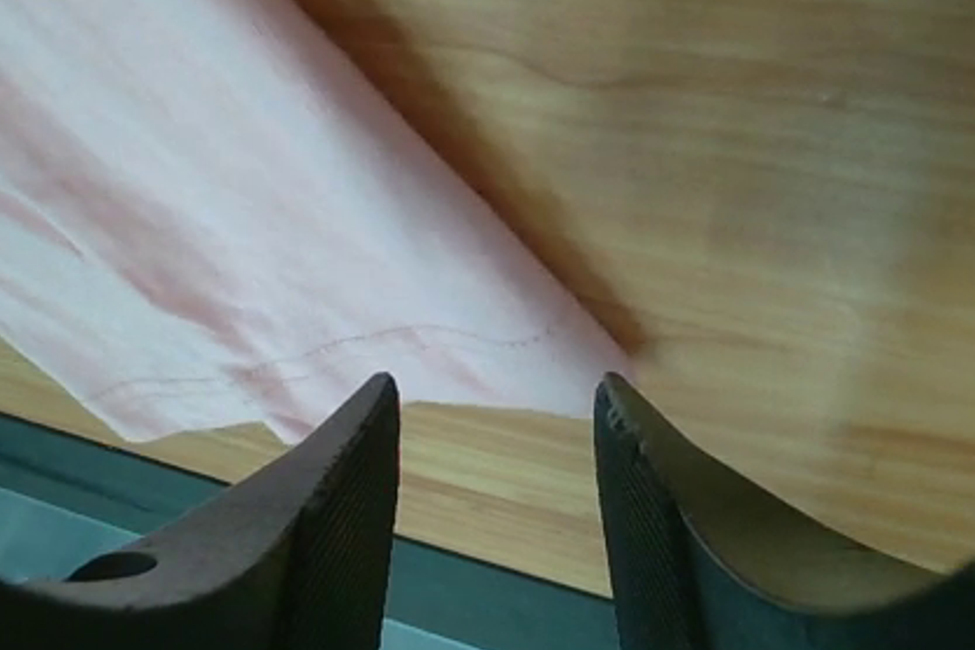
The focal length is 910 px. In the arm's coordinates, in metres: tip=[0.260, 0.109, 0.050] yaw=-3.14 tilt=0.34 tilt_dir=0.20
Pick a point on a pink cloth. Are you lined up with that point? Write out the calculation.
Pink cloth: pixel (54, 94)
Spot straight below the gripper: (558, 234)
Error right in the image ≈ -0.108 m
Error up in the image ≈ 0.004 m
Image right, in the arm's axes = (cos(yaw), sin(yaw)) = (cos(-3.14), sin(-3.14)) = (-1.000, -0.002)
Image up, in the arm's axes = (-sin(yaw), cos(yaw)) = (0.002, -1.000)
Move = error right × image right + error up × image up = -0.108 × (-1.000, -0.002) + 0.004 × (0.002, -1.000) = (0.108, -0.004) m
Target = tip + move = (0.260, 0.109) + (0.108, -0.004) = (0.368, 0.105) m
Distance to move = √(0.108² + (-0.004)²) = 0.108 m
Lined up (within 0.02 m)? 0.108 ≥ 0.02, so no
